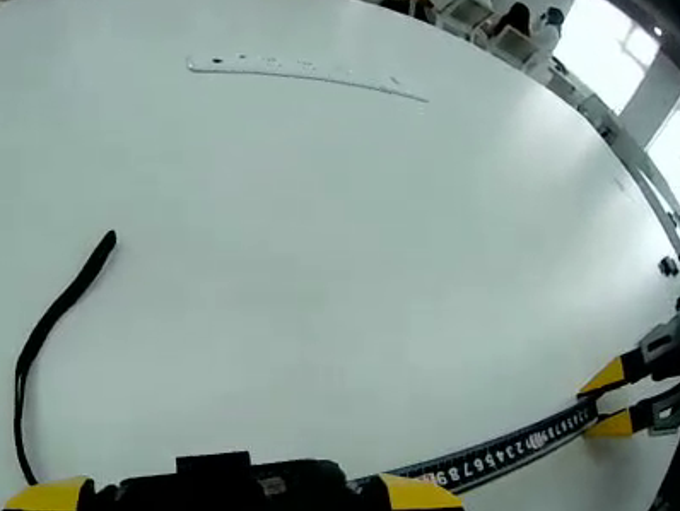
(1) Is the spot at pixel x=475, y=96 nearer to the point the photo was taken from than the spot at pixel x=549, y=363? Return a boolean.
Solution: false
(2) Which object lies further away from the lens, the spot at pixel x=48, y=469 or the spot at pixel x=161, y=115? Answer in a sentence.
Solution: The spot at pixel x=161, y=115 is the farther one.
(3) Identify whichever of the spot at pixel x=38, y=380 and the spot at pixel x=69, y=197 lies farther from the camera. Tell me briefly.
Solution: The spot at pixel x=69, y=197.
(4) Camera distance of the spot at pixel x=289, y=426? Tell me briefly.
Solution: 0.159 m from the camera.
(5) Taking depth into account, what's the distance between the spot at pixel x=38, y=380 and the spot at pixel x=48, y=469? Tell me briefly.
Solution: approx 0.046 m
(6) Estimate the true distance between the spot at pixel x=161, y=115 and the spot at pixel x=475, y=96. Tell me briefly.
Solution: Roughly 0.517 m in a straight line.
